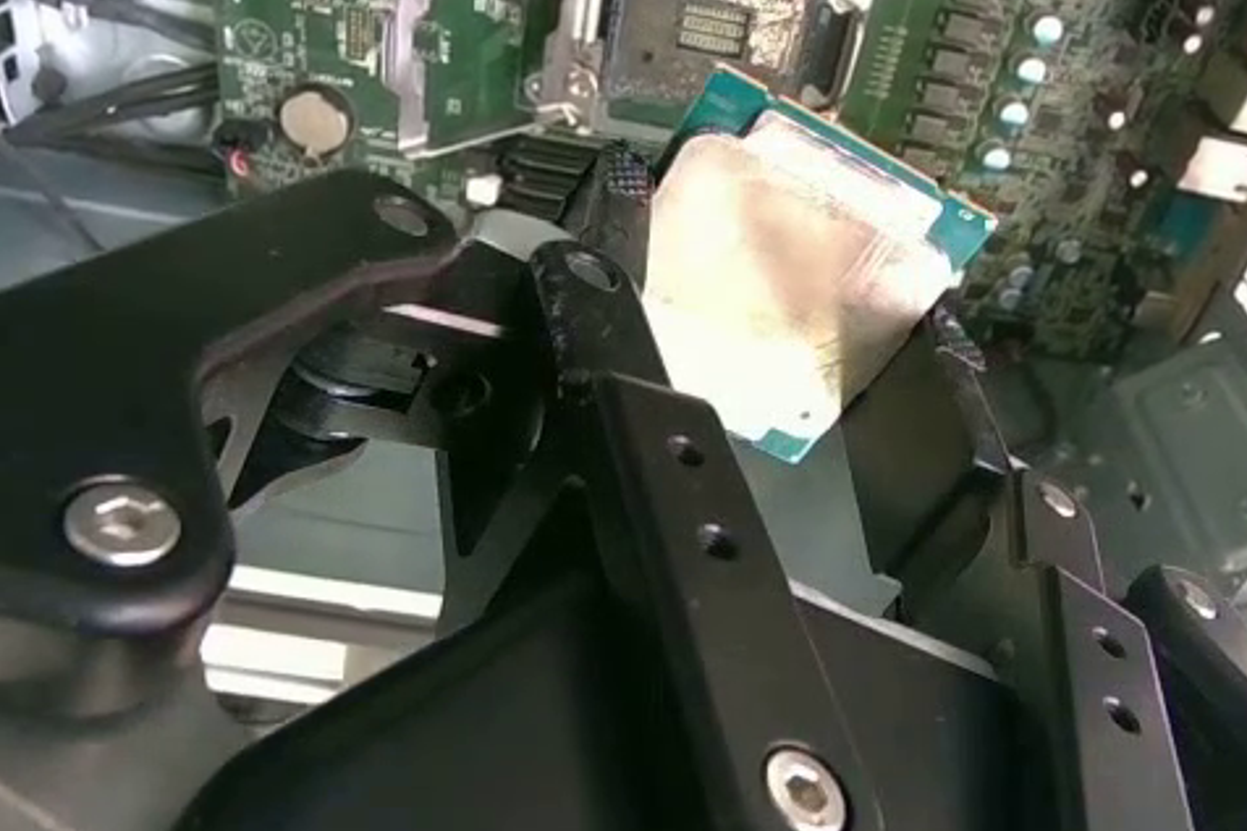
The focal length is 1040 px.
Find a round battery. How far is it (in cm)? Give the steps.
Location: (315, 116)
Endpoints: (290, 95), (342, 147)
Apparent size = sqrt((342 - 290)^2 + (147 - 95)^2) = 74 px
Physical size: about 2.1 cm
Depth = focal length * physical size / apparent size = 1040 * 2.1 / 74 = 29.5 cm
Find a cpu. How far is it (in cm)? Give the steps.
Location: (784, 281)
Endpoints: (650, 204), (900, 346)
Apparent size = sqrt((900 - 650)^2 + (346 - 204)^2) = 288 px
Physical size: about 4.0 cm
Depth = focal length * physical size / apparent size = 1040 * 4.0 / 288 = 14.4 cm
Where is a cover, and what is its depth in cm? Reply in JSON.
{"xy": [472, 30], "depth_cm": 30.2}
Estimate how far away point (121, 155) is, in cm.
34.3
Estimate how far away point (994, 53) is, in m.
0.302
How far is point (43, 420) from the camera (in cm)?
6.5
